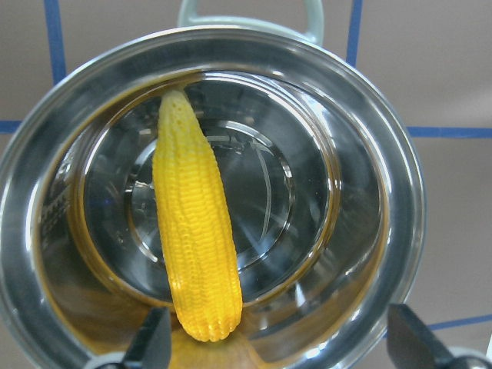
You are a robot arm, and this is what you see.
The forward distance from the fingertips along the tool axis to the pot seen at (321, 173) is 12 cm.
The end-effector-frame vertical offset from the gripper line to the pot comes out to 5 cm up.
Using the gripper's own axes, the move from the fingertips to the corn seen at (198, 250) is 4 cm left, 1 cm up and 7 cm forward.
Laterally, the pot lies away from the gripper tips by 4 cm right.
